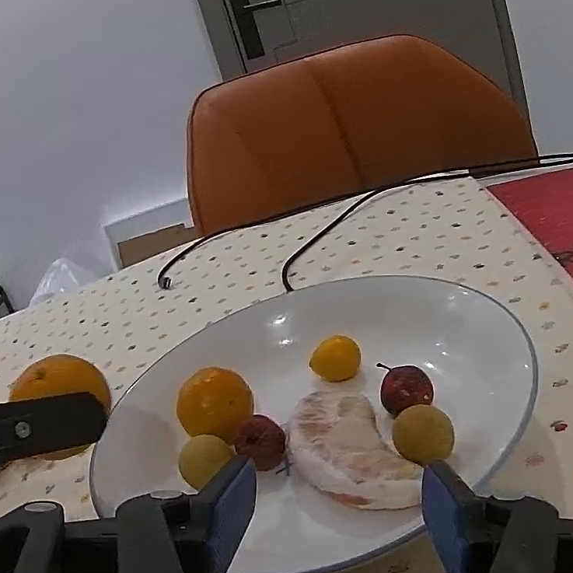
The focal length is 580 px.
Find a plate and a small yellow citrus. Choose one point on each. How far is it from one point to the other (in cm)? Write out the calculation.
Plate: at (507, 331), depth ≈ 25.4 cm
Small yellow citrus: at (336, 358), depth ≈ 30.3 cm
Offset in the image plane ≈ 7.8 cm
Depth offset = 30.3 − 25.4 = 4.9 cm
Distance = √(offset in the image plane² + depth offset²) = √(7.8² + 4.9²) = 9.2 cm
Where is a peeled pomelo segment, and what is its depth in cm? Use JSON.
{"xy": [347, 459], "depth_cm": 23.0}
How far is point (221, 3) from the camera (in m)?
1.474
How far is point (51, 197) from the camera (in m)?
1.706
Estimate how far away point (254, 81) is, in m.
0.714
